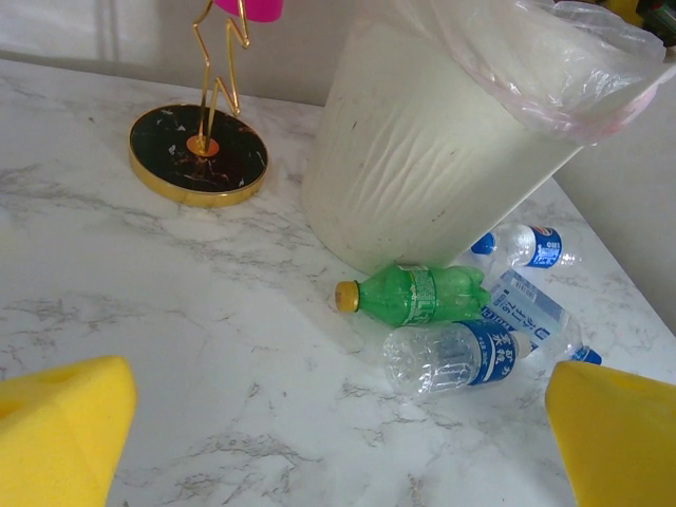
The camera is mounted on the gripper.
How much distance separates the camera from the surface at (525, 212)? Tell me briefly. From the lens, the surface at (525, 212) is about 27in away.
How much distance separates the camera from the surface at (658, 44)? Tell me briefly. From the lens, the surface at (658, 44) is about 10in away.
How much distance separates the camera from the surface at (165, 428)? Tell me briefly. From the lens, the surface at (165, 428) is about 12in away.
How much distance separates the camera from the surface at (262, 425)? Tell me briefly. From the lens, the surface at (262, 425) is about 13in away.
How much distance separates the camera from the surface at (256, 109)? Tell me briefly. From the lens, the surface at (256, 109) is about 23in away.
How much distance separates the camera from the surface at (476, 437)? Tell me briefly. From the lens, the surface at (476, 437) is about 16in away.
